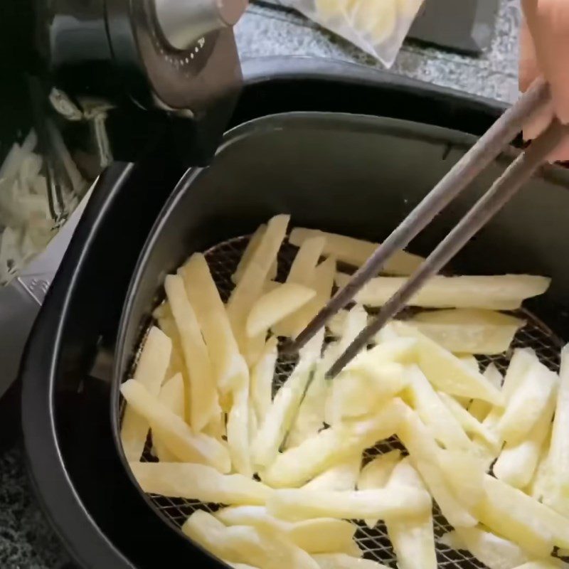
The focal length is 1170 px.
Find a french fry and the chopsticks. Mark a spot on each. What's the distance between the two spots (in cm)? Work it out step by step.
French fry: at (455, 292), depth ≈ 52.7 cm
Chopsticks: at (436, 205), depth ≈ 42.2 cm
Difference in the image plane ≈ 3.9 cm
Depth difference = 52.7 - 42.2 = 10.5 cm
Straight-line distance = sqrt(difference in the image plane^2 + depth difference^2) = sqrt(3.9^2 + 10.5^2) = 11.2 cm
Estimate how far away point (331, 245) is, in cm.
54.3
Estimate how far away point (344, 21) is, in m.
0.56
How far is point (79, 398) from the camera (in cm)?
43.0
